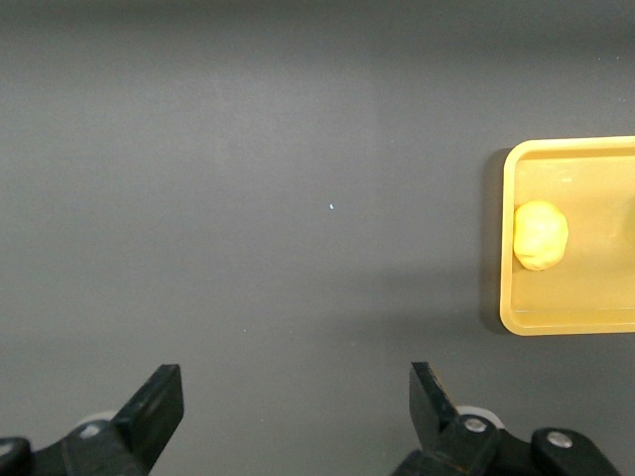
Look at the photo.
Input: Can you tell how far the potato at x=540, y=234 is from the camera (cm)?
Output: About 49.7 centimetres
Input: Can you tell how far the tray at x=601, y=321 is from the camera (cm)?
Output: About 53.3 centimetres
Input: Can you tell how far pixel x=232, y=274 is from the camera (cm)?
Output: About 56.0 centimetres
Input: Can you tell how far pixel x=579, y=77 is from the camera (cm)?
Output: About 51.0 centimetres
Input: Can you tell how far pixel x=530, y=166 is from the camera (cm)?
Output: About 52.7 centimetres
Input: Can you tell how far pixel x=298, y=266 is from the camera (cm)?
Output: About 55.5 centimetres
